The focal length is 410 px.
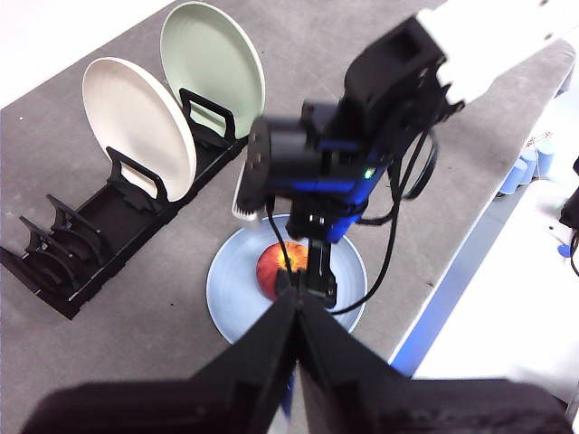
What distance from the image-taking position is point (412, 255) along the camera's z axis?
21.77 inches

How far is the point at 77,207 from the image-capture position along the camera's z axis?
61.8 cm

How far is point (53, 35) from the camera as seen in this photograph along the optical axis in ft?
2.489

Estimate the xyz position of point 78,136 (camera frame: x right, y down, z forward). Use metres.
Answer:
(-0.369, -0.137, 0.700)

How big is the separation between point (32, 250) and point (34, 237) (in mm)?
17

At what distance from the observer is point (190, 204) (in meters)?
0.613

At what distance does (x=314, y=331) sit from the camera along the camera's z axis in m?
0.098

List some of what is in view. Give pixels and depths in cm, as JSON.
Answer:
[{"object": "cream plate", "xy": [137, 127], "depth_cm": 57.3}, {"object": "pale green plate", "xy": [213, 68], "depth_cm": 62.1}]

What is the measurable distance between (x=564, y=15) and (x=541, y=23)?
0.018 metres

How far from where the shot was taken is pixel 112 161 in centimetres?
60.0

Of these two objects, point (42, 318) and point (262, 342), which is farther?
point (42, 318)

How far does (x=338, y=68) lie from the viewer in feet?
2.518

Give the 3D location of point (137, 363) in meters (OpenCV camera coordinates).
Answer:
(-0.188, 0.173, 0.489)

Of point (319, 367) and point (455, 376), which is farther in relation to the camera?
point (455, 376)

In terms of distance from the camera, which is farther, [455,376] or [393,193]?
[455,376]

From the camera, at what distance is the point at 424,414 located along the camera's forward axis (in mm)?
52

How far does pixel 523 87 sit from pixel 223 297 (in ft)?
2.045

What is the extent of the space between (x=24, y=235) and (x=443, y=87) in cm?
59.5
